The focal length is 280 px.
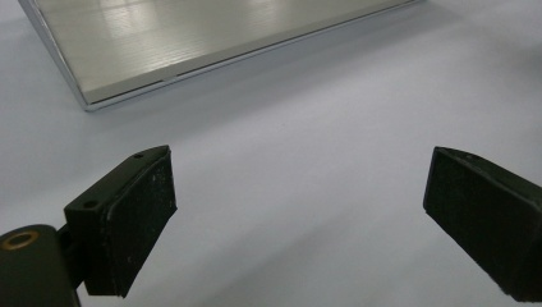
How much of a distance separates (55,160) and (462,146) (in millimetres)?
250

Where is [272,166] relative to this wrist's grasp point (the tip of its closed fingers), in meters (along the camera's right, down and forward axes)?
(-0.009, 0.000, 0.049)

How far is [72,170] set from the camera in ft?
0.486

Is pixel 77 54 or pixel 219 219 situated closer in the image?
pixel 219 219

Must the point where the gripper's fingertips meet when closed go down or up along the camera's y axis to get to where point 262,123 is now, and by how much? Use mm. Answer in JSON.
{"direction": "up", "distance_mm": 28}

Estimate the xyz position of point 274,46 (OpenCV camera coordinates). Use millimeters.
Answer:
(3, -92, 238)

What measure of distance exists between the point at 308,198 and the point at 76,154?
0.132 meters

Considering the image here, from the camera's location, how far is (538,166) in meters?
0.179

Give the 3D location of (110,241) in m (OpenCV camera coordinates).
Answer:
(-0.036, 0.020, 0.062)

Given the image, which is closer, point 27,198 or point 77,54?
point 27,198

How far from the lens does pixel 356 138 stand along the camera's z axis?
18.2 centimetres

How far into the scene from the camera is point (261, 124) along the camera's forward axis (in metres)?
0.183

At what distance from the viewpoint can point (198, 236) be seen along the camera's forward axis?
0.133 m

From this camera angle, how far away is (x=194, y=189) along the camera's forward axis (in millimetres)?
148

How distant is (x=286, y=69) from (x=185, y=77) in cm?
7.9

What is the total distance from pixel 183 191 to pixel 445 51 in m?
0.270

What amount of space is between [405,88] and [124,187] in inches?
8.61

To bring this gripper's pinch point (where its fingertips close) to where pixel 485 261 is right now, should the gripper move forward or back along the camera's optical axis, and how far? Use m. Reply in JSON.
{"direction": "back", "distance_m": 0.040}

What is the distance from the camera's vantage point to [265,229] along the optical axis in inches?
5.43

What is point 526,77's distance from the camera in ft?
0.803

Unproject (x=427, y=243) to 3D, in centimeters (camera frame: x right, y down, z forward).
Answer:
(7.9, 4.6, 14.0)

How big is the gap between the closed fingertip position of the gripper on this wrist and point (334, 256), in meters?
0.050

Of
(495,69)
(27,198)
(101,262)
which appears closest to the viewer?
(101,262)

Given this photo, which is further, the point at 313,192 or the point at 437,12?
the point at 437,12

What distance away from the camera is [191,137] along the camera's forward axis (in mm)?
171

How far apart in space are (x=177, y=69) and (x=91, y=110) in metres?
0.061

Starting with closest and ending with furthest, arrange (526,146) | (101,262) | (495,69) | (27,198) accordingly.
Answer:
(101,262) < (27,198) < (526,146) < (495,69)
